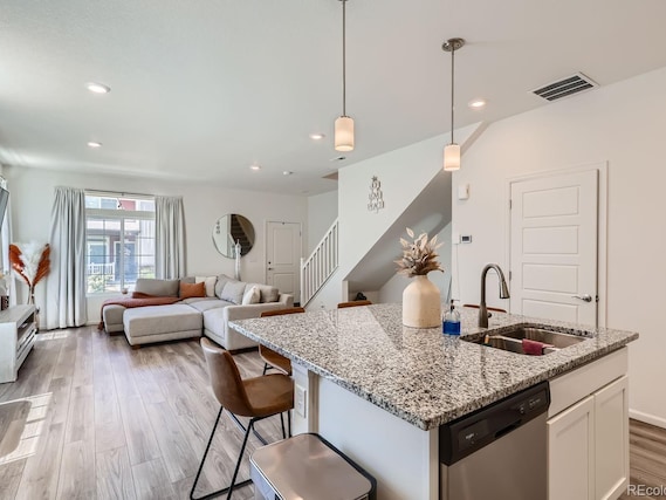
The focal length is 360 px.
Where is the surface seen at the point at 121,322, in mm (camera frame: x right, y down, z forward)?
(-3275, 1119, 5535)

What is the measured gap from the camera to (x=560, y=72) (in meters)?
2.71

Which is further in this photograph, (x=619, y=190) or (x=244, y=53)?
(x=619, y=190)

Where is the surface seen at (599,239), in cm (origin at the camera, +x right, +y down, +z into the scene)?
(219, -9, 302)

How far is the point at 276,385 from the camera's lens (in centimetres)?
194

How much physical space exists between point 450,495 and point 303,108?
10.3 feet

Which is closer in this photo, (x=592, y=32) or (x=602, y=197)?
(x=592, y=32)

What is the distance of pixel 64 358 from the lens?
433 centimetres

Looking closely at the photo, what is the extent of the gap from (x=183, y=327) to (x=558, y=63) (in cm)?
516

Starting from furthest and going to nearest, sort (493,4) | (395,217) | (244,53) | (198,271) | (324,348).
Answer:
(198,271), (395,217), (244,53), (493,4), (324,348)

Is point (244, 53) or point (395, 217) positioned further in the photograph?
point (395, 217)

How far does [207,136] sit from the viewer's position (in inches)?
164

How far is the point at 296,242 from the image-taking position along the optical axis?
28.2ft

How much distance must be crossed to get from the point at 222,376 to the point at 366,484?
0.79 metres

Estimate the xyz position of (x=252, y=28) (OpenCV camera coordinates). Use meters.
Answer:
(-0.48, -1.32, 2.15)

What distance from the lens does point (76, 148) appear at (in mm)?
4578

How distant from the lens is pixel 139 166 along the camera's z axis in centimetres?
563

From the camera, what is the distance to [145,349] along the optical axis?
4.80m

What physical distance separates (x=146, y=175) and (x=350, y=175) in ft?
11.8

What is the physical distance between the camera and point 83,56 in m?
2.42

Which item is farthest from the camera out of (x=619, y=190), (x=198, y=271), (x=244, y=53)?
(x=198, y=271)

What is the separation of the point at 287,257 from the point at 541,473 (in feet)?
24.2

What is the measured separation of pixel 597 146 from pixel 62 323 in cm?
743
